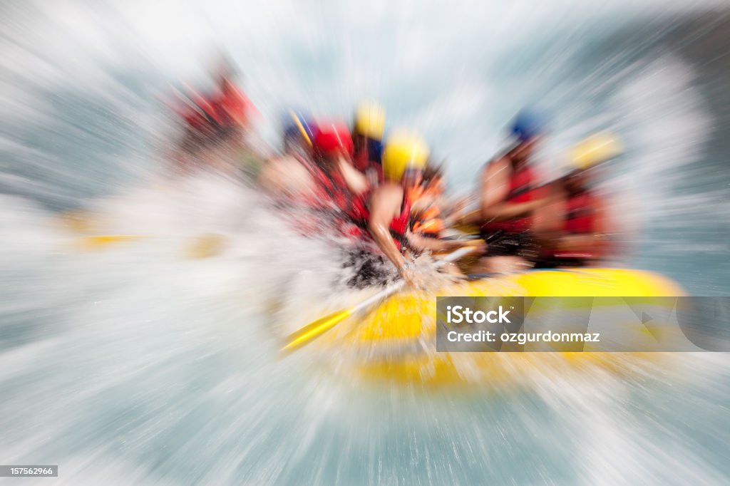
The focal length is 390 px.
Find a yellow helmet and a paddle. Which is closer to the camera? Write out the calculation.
Yellow helmet: pixel (595, 150), depth ≈ 227.9 cm
Paddle: pixel (342, 315), depth ≈ 204.3 cm
Compare the depths: 204.3 < 227.9
Answer: paddle
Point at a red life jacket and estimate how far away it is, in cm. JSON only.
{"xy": [579, 224], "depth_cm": 231.9}
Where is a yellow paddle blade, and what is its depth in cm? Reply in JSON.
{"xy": [314, 330], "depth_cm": 201.2}
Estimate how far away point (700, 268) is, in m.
2.19
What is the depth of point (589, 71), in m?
2.55
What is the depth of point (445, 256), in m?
2.20
